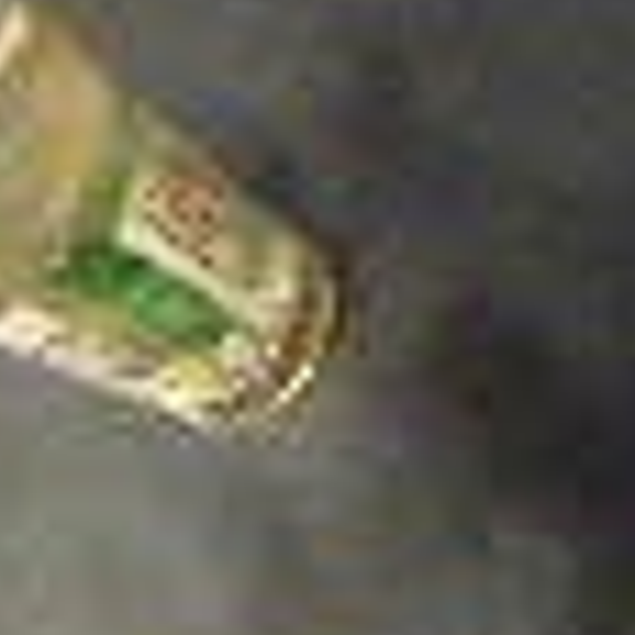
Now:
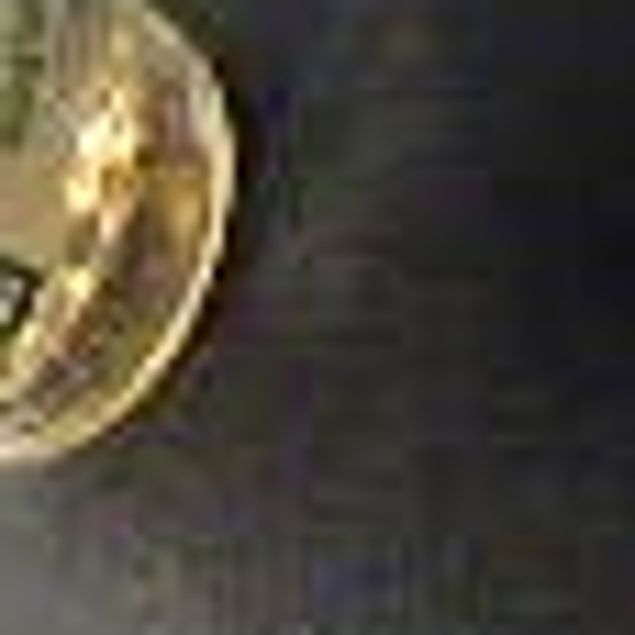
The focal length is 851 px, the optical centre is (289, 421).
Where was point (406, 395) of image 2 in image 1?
[399, 394]
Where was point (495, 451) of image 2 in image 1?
[435, 412]
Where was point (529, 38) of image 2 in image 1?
[449, 249]
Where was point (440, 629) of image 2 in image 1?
[415, 484]
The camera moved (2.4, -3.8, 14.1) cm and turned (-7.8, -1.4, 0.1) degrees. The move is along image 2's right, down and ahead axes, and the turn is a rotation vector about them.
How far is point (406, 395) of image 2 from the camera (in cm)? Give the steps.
Match in image 1: (399, 394)
Lens distortion: small
Without the rotation = (399, 394) rotated by (7.8, 1.4, -0.1) degrees = (422, 276)
Disparity in y = 276 - 395 = -119 px
Pixels from centre = 276 - 421 = -145 px
Depth = (focal length × move down - pixels from centre × move ahead) / disparity = (851 × (-3.8) - (-145) × 14.1) / (-119) = (-3233.8 - (-2044.5)) / (-119) = -1189.3 / (-119) = 10.0 cm
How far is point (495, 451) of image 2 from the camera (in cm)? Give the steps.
Match in image 1: (435, 412)
Lens distortion: small
Without the rotation = (435, 412) rotated by (7.8, 1.4, -0.1) degrees = (458, 295)
Disparity in y = 295 - 451 = -156 px
Pixels from centre = 295 - 421 = -126 px
Depth = (focal length × move down - pixels from centre × move ahead) / disparity = (851 × (-3.8) - (-126) × 14.1) / (-156) = (-3233.8 - (-1776.6)) / (-156) = -1457.2 / (-156) = 9.3 cm
